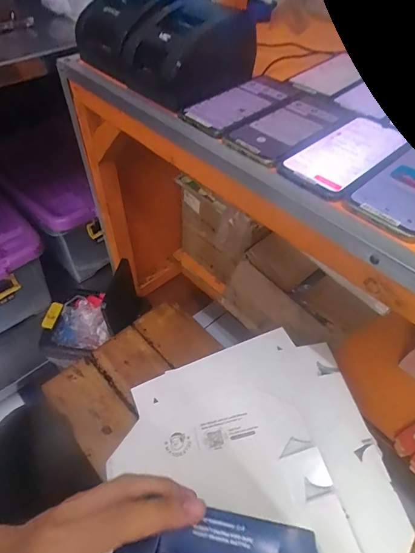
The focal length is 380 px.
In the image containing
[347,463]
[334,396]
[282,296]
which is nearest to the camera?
[347,463]

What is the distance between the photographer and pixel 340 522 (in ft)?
1.530

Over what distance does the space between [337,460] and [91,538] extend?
0.410m

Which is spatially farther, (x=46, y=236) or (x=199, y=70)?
(x=46, y=236)

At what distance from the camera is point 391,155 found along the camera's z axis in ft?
1.378

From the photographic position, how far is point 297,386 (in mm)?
594

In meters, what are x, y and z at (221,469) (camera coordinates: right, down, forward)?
(0.019, 0.264, 0.517)

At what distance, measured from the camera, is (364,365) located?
33.70 inches

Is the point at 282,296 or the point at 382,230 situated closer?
the point at 382,230

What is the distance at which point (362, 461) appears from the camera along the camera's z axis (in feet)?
1.744

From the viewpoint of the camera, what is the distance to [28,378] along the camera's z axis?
1057 millimetres

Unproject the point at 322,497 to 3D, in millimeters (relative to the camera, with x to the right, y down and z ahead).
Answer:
(147, 284, 484)

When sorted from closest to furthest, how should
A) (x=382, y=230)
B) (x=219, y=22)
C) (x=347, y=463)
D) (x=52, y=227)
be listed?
(x=382, y=230) < (x=219, y=22) < (x=347, y=463) < (x=52, y=227)

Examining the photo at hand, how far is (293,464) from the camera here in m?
0.517

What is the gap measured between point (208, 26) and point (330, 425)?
1.822 feet

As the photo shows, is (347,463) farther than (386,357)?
No

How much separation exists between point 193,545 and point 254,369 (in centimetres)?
38.0

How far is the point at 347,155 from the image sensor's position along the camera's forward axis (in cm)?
41.8

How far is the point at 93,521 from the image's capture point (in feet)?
0.762

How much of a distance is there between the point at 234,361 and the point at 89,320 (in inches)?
18.27

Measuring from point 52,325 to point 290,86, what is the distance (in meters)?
0.746

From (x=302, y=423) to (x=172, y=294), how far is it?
1.918 feet

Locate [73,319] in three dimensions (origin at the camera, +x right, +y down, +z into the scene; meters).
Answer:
(-0.331, 0.107, 0.932)
